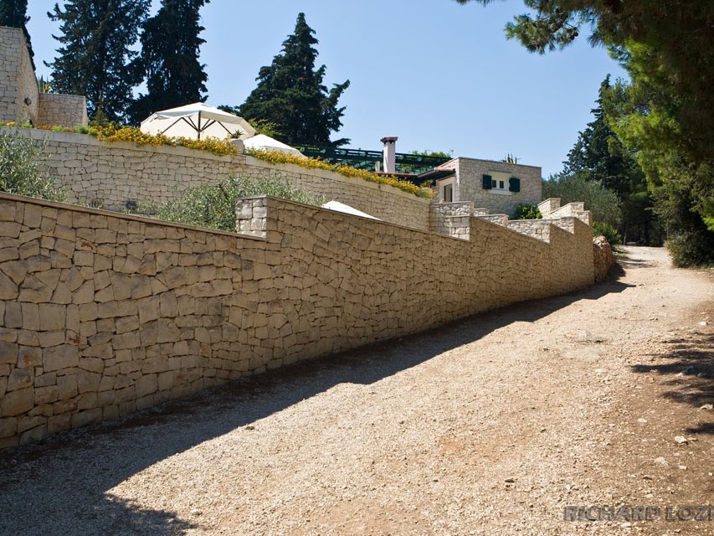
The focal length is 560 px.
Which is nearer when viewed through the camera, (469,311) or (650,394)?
(650,394)

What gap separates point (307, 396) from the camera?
642 cm

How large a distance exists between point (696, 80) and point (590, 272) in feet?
48.0

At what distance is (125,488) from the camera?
4.05 m

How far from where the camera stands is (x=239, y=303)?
6.89 m

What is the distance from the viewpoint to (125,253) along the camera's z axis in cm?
559

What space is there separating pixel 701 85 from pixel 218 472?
569 cm

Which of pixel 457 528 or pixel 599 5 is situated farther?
pixel 599 5

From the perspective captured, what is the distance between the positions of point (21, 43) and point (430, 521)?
21.5 meters

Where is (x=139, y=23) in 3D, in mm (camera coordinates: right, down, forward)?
(-13372, -15034, 34406)

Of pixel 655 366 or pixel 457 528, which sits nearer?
pixel 457 528

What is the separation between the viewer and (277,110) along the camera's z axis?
1385 inches

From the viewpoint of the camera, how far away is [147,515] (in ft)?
12.1

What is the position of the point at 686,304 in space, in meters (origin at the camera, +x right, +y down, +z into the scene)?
(6.63, 0.73, 11.42)

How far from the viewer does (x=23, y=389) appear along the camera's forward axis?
4.62 metres

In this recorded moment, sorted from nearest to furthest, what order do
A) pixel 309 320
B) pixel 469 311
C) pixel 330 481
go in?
pixel 330 481, pixel 309 320, pixel 469 311

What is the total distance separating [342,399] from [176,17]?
34.1m

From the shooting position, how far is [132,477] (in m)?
4.23

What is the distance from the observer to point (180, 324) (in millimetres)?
6145

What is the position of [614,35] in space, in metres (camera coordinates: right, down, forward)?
(2.95, -2.66, 6.48)

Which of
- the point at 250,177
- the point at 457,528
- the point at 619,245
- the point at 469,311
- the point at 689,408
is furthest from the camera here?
the point at 619,245

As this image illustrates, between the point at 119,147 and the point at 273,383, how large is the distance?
9.68 metres

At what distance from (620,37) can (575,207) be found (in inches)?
600
